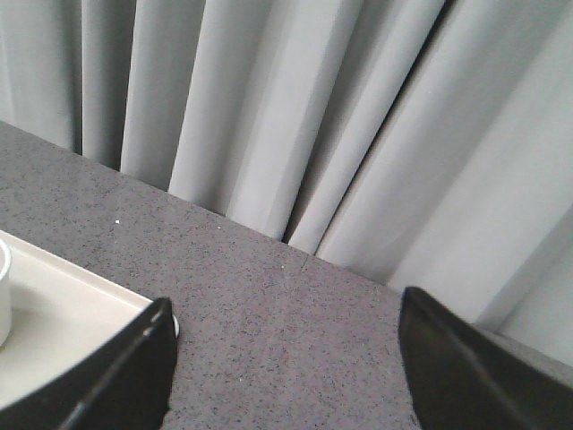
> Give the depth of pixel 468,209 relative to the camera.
57.3 cm
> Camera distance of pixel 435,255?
62.0 cm
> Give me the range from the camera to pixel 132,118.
63.0 cm
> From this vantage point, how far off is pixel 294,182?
59.4 cm
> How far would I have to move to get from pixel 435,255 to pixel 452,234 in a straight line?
4.3 cm
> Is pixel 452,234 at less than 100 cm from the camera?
yes
